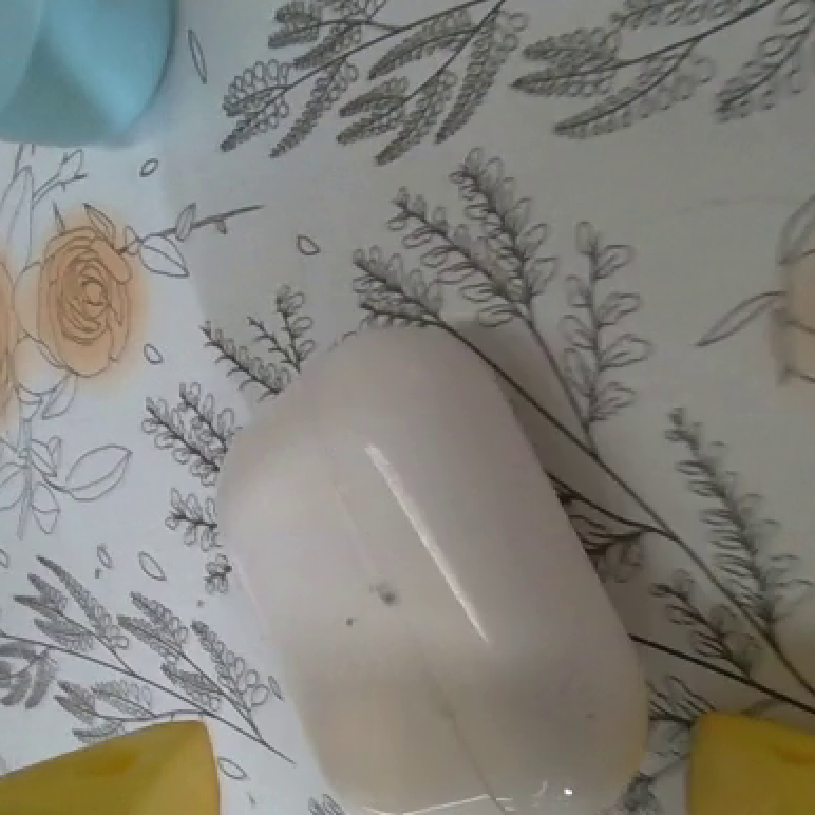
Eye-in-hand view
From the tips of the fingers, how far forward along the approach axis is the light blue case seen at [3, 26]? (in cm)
Around 5.2 centimetres forward.
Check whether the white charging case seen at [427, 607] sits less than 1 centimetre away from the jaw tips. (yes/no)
No
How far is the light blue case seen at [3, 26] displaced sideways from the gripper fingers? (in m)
Maybe 0.059 metres to the left.
